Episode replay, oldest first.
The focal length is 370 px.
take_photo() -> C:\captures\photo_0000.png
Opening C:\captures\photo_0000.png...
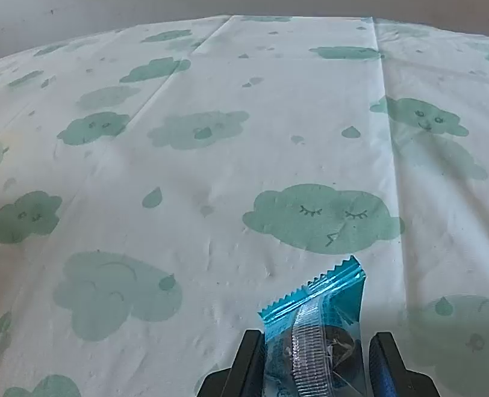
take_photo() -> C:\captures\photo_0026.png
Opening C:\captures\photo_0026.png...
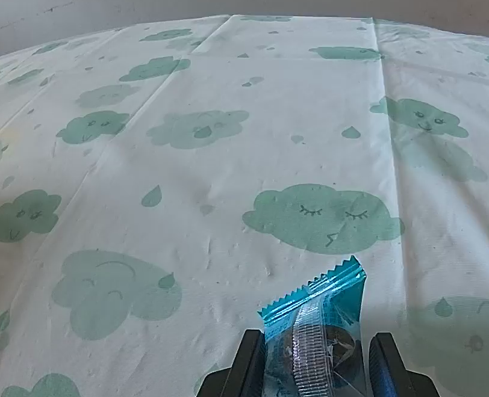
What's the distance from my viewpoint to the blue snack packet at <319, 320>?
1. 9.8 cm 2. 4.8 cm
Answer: 1
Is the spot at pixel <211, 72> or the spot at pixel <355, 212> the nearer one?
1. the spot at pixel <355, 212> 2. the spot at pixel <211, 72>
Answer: 1
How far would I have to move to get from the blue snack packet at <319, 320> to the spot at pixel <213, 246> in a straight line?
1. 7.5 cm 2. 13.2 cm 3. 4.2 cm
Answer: 1
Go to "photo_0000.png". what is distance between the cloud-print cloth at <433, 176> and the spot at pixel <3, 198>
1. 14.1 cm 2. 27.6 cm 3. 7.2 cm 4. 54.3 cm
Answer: 2
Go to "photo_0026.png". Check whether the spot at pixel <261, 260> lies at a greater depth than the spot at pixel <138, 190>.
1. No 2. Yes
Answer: 1
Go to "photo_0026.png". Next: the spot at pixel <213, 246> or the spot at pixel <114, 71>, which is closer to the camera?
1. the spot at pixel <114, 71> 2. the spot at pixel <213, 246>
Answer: 2
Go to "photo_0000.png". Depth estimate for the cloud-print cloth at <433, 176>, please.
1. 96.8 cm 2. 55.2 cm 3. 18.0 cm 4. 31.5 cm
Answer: 3
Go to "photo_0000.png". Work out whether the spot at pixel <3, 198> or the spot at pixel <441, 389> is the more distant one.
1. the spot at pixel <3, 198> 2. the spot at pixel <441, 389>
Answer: 1
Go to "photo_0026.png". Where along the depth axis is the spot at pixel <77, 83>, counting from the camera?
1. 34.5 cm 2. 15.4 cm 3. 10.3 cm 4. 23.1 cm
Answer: 1
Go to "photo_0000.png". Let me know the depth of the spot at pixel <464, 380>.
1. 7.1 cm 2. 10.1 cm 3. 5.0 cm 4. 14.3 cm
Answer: 2
